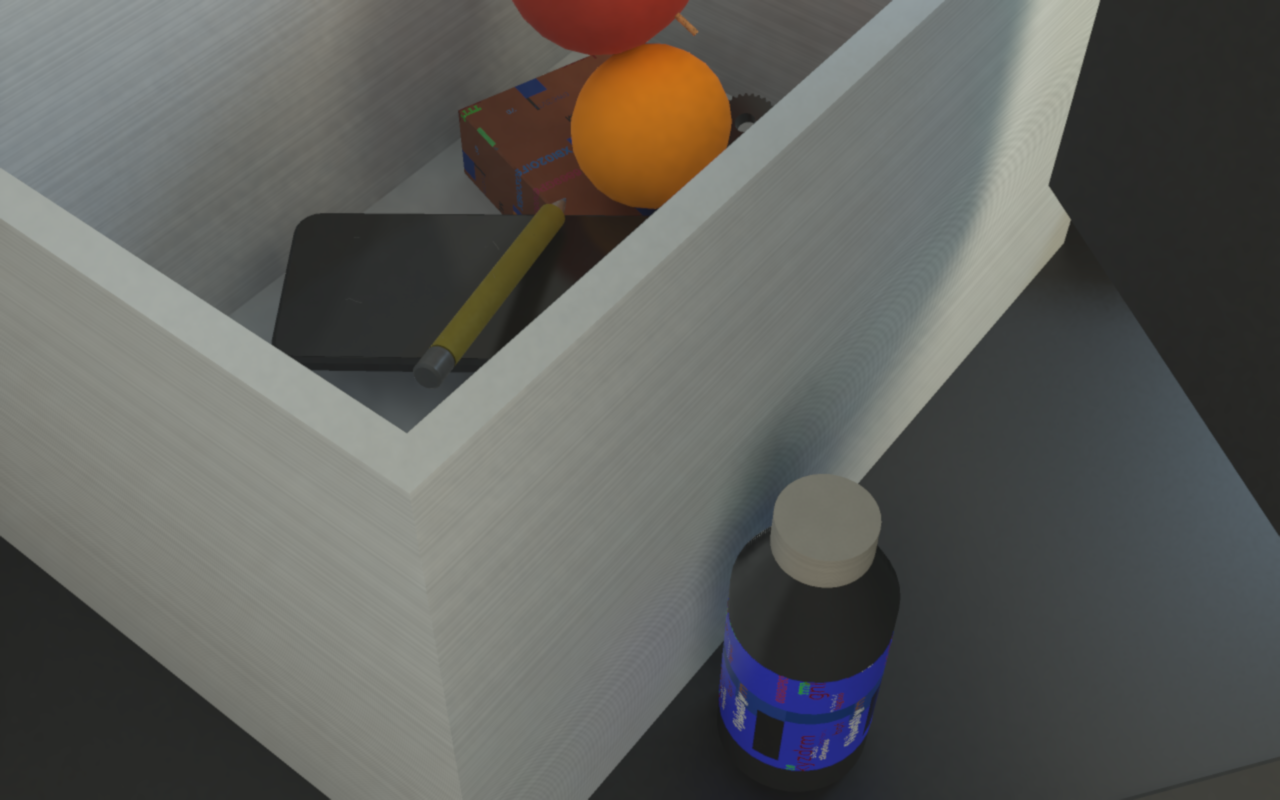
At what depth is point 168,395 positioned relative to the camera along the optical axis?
36.5cm

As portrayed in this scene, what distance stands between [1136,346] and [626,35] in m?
0.24

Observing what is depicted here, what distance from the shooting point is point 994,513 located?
1.909 feet

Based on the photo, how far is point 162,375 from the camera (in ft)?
1.18

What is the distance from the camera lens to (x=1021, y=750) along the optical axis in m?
0.52

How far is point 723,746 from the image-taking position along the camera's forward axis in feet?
1.70

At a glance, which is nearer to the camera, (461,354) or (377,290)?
(461,354)

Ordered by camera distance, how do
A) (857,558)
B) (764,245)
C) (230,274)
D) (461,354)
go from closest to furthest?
(764,245), (857,558), (461,354), (230,274)

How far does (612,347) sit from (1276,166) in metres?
0.18

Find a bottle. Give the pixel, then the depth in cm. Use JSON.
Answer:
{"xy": [807, 637], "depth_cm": 44.3}

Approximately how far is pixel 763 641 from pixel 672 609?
0.04 metres

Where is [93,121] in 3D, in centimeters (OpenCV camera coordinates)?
(-18.6, -9.5, 53.0)

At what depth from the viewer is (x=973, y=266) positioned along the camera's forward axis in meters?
0.57

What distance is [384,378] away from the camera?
0.62 metres

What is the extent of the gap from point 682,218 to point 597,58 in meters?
0.35

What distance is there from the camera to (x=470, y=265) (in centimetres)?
60.3

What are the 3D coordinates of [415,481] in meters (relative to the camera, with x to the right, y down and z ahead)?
(-0.045, 0.016, 0.314)

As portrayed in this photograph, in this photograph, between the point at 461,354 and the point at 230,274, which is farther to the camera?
the point at 230,274
